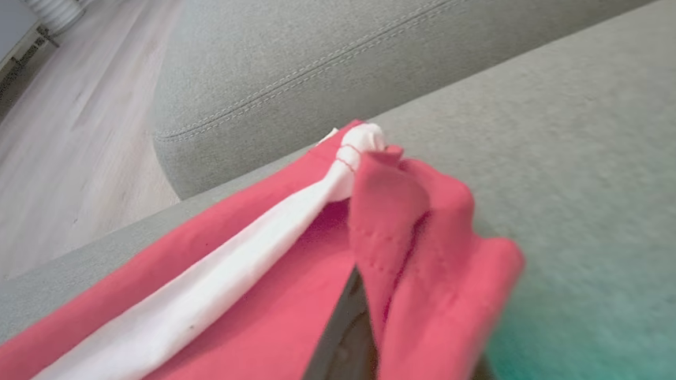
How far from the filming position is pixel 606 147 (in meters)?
0.116

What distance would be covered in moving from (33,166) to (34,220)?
0.371 metres

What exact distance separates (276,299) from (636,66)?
0.513ft

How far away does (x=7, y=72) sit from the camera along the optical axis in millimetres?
2569

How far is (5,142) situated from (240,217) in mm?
2252

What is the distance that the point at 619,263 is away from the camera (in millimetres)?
92

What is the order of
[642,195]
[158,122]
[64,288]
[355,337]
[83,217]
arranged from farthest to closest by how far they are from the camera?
[83,217]
[158,122]
[64,288]
[642,195]
[355,337]

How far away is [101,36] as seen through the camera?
219.2cm

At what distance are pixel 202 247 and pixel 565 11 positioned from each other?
1.036ft

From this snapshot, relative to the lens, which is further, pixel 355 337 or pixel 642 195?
pixel 642 195

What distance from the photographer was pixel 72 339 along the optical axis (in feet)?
0.469

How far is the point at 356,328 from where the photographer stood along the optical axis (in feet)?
0.235

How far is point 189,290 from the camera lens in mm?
134

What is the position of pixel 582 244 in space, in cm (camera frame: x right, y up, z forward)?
(6.8, -1.5, 10.0)

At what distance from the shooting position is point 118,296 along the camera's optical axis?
0.472ft

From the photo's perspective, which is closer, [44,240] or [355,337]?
[355,337]

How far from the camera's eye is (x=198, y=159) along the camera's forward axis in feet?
1.249

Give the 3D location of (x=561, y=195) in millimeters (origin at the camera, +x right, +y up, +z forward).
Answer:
(69, -2, 113)

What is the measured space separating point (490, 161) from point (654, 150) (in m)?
0.051

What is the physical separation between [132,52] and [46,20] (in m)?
1.366

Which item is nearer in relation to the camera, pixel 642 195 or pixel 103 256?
pixel 642 195

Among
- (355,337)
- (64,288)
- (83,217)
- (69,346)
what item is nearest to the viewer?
(355,337)

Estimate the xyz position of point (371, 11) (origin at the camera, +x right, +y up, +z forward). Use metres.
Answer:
(0.027, 0.145, 0.320)
